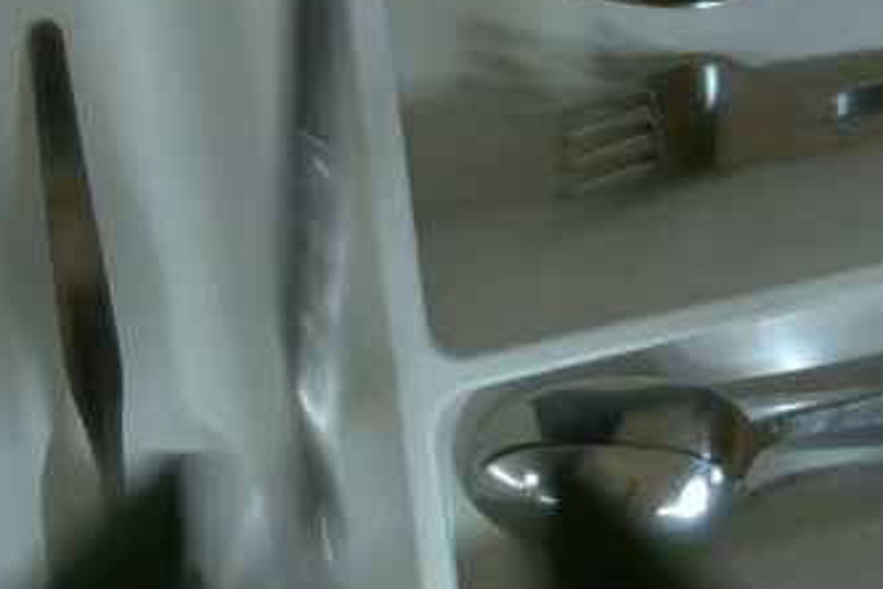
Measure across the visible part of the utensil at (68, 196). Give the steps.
Physical span ~ 10.2 cm
Endpoints: (43, 21), (112, 504)
Apparent span = sqrt((112 - 43)**2 + (504 - 21)**2) = 488 px
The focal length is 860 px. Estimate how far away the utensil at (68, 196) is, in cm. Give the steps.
Depth = focal length * physical span / apparent span = 860 * 10.2 / 488 = 18.0 cm
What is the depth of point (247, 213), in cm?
18.2
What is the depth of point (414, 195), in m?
0.185
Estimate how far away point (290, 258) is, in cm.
18.2
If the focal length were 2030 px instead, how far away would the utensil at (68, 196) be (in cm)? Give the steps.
Depth = focal length * physical span / apparent span = 2030 * 10.2 / 488 = 42.4 cm
